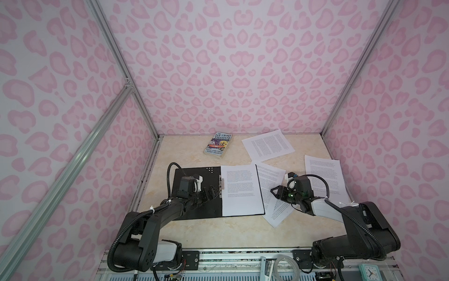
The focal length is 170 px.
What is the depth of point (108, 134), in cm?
82.7
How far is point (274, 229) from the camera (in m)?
0.833
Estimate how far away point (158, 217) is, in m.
0.464
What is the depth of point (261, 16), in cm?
76.3
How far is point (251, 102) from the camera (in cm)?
108.6
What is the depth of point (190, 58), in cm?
88.6
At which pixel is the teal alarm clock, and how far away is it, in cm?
(368, 272), 69.8 cm
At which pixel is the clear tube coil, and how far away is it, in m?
(296, 276), 0.672 m
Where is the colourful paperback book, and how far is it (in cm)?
(217, 146), 113.3 cm
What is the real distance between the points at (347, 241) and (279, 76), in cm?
80.8
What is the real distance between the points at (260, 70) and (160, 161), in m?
0.799
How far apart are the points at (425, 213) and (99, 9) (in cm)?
147.3
